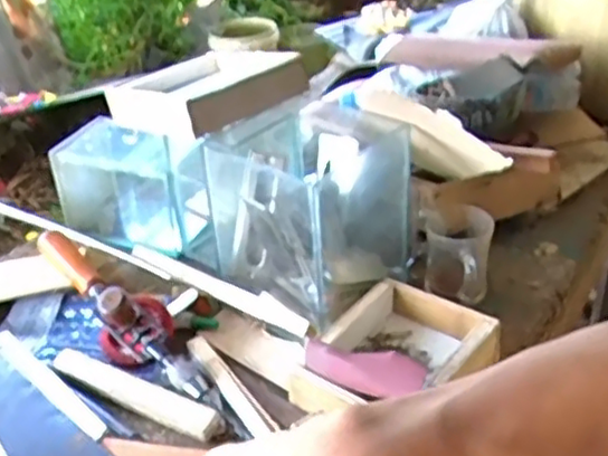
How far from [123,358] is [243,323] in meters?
0.130

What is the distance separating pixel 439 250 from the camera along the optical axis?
2.573ft

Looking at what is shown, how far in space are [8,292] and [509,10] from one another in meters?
0.832

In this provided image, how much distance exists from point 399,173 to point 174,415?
13.89 inches

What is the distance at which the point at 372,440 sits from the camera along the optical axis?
11.17 inches

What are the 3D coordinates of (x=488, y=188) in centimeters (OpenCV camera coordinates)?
(22.1, -4.8, 89.3)

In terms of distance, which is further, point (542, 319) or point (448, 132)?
point (542, 319)

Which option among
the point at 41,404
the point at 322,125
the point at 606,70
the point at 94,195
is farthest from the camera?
the point at 606,70

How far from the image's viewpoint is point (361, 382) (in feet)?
2.102

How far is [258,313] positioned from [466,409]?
1.512 ft

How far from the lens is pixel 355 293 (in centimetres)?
78.5

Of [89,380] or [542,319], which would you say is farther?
[542,319]

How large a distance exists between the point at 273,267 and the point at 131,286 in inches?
7.80

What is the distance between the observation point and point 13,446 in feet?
2.103

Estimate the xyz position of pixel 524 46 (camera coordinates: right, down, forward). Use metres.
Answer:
(0.305, -0.251, 1.033)

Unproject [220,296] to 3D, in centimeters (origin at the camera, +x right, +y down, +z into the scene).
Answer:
(-8.9, 7.3, 78.4)

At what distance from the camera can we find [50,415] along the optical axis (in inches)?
26.49

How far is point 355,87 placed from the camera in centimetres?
111.6

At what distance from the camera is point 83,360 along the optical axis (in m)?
0.743

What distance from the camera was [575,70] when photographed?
3.480ft

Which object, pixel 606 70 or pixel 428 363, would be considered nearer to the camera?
pixel 428 363

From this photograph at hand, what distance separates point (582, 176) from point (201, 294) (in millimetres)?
556

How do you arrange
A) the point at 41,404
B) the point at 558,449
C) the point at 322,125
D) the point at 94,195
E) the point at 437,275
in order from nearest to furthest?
1. the point at 558,449
2. the point at 41,404
3. the point at 437,275
4. the point at 94,195
5. the point at 322,125
